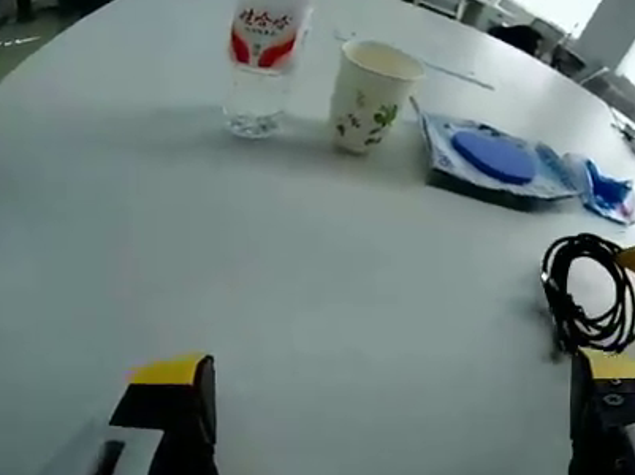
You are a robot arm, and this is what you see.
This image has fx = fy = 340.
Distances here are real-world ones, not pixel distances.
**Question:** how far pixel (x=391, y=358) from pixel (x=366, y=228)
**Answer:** It's about 91 millimetres.

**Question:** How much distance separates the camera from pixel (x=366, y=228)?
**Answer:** About 226 millimetres from the camera.

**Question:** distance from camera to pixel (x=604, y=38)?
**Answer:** Close to 1648 millimetres.

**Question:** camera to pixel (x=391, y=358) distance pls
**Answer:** Approximately 171 millimetres.

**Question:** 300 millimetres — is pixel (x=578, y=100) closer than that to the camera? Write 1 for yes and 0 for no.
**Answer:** 0

